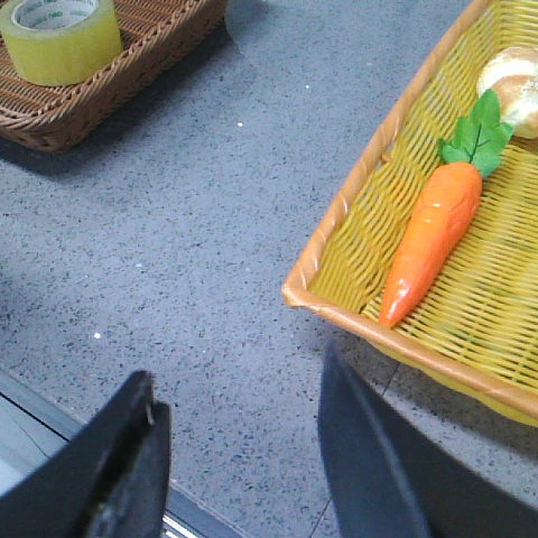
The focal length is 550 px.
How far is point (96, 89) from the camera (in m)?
0.442
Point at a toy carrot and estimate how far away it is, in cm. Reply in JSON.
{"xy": [430, 239], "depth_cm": 35.7}
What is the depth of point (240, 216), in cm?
43.1
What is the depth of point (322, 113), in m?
0.509
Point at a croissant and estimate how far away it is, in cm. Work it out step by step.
Location: (532, 77)
Opposite edges: (534, 47), (534, 138)
Apparent size = 138 - 47 = 91 px
Real size ≈ 7.4 cm
Distance from the camera = focal length * real size / apparent size = 550 * 7.4 / 91 = 44.7 cm
